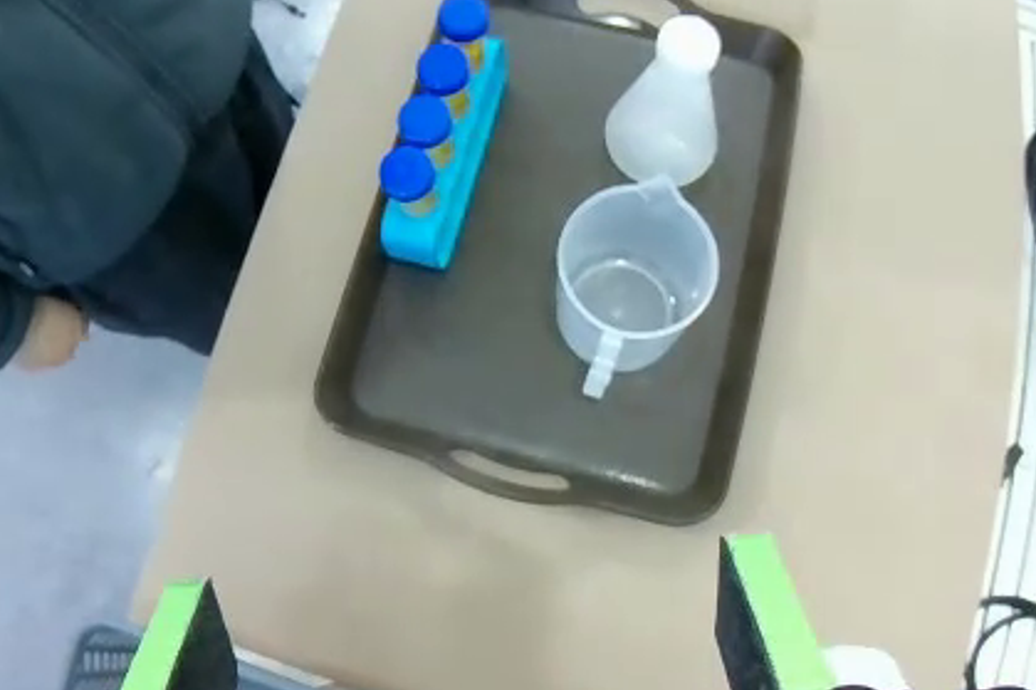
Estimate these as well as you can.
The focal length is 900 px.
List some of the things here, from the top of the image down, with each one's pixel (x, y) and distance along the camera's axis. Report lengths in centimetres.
- clear plastic container: [443, 70]; 56.6 cm
- clear plastic container: [663, 122]; 56.9 cm
- clear plastic container: [426, 124]; 59.7 cm
- clear plastic container: [406, 174]; 59.0 cm
- blue tube rack: [428, 241]; 60.2 cm
- clear plastic measuring cup: [636, 265]; 63.0 cm

